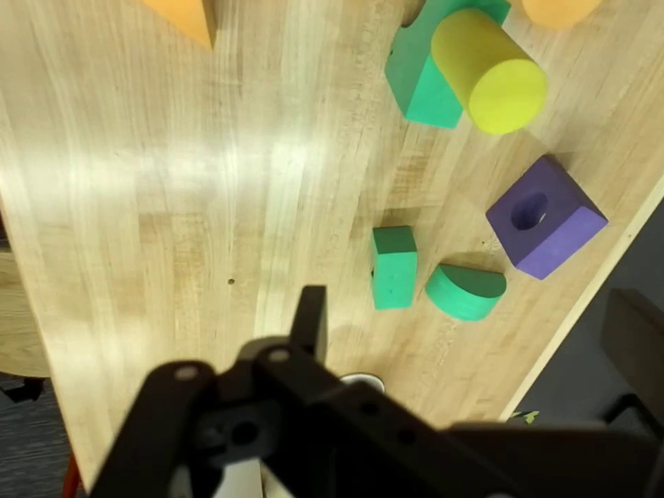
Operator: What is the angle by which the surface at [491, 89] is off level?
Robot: approx. 5 deg
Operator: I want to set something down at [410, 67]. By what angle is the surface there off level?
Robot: approx. 90 deg
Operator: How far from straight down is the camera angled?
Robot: approx. 41 deg
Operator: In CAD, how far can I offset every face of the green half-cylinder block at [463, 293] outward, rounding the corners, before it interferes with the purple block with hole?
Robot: approx. 0.062 m
